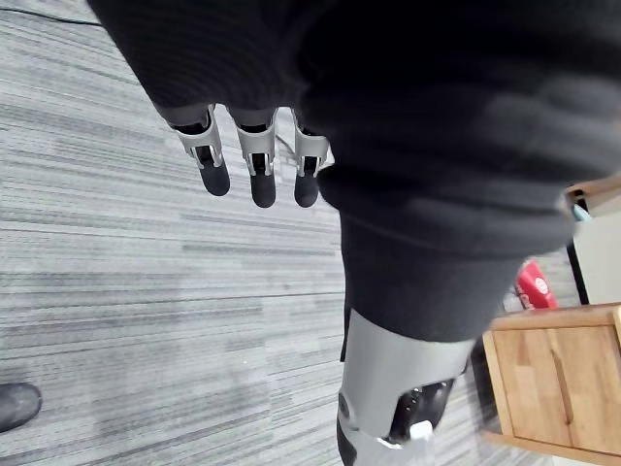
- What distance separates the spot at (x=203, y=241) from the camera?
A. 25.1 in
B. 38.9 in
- A
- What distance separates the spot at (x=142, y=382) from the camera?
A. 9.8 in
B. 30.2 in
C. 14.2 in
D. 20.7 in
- D
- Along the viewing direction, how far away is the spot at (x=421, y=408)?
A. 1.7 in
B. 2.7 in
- B
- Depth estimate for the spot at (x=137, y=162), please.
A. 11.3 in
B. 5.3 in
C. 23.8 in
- C
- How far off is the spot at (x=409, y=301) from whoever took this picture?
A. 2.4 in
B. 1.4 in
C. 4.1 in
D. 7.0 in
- A
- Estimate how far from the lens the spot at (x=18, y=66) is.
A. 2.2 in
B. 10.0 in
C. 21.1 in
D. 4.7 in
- C
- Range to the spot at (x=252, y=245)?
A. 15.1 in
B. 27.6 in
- B
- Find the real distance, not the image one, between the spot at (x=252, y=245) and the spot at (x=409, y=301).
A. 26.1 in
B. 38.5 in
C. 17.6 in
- A
